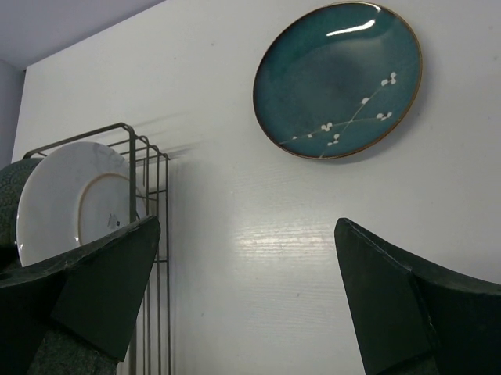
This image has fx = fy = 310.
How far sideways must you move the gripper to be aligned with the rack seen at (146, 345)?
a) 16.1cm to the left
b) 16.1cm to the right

a

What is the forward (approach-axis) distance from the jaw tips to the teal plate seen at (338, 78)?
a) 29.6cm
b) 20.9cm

a

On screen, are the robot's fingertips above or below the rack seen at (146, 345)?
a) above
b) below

a

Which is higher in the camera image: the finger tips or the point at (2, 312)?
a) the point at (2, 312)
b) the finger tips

b

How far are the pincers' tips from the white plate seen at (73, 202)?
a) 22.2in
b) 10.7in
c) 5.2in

b

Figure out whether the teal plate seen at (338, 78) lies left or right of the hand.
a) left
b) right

b

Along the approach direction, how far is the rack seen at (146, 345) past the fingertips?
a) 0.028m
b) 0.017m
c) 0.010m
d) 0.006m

a

